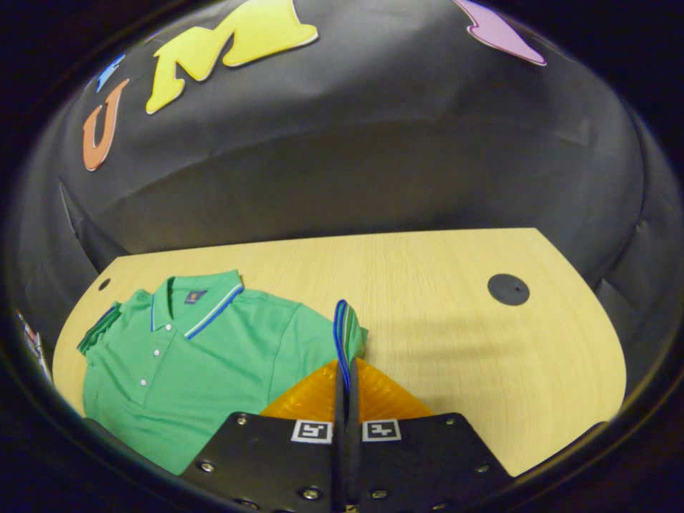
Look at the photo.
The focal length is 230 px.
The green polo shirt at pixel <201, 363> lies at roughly 6.8 inches from the camera.
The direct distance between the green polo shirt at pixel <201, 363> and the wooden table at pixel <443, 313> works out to 9.8 inches.
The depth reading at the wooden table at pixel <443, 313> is 7.7 inches.
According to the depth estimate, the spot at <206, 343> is 7.9 inches from the camera.
